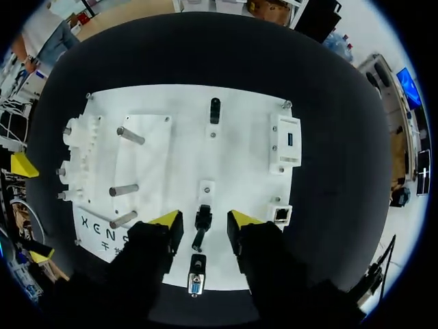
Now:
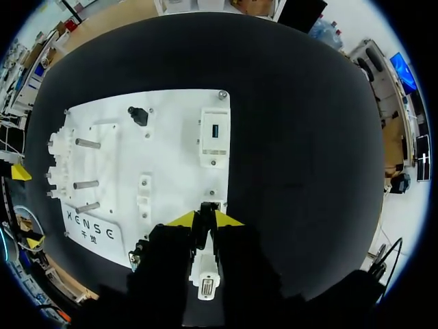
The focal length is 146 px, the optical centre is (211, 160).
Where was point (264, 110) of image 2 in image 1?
[315, 123]
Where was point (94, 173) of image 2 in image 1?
[133, 173]
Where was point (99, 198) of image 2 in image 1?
[137, 206]
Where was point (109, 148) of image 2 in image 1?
[157, 144]
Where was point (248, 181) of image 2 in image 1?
[304, 188]
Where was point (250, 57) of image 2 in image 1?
[300, 70]
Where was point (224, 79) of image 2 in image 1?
[283, 88]
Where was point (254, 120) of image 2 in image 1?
[309, 131]
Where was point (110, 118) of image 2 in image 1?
[157, 109]
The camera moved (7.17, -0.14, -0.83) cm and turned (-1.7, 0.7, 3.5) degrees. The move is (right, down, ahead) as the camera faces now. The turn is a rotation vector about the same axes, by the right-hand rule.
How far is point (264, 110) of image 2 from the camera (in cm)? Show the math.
Match in image 1: (315, 123)
Lens distortion: too large to triangulate
Estimated depth ≈ 16.5 cm
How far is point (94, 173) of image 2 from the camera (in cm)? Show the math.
Match in image 1: (133, 173)
Lens distortion: too large to triangulate
Estimated depth ≈ 15.1 cm
